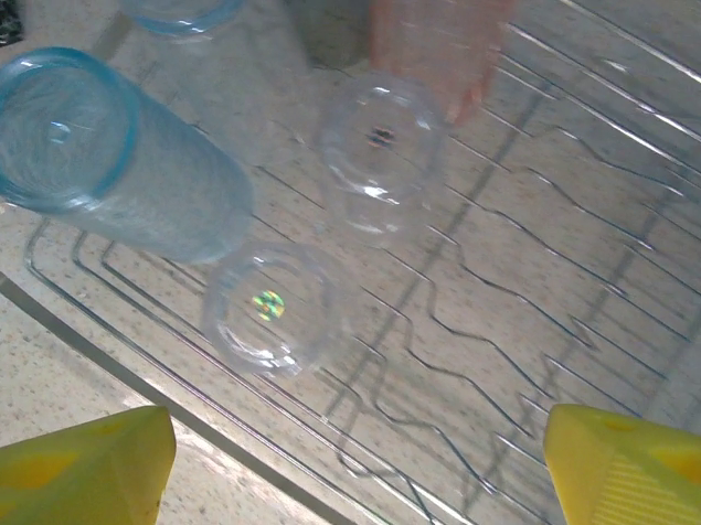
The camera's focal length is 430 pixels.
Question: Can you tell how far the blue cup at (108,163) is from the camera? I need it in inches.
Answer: 6.4

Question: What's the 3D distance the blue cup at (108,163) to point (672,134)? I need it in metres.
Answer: 0.367

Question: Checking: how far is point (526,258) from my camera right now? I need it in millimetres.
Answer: 313

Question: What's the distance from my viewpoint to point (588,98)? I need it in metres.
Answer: 0.321

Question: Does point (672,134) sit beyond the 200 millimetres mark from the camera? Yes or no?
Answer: Yes

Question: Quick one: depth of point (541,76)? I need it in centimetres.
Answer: 32.4

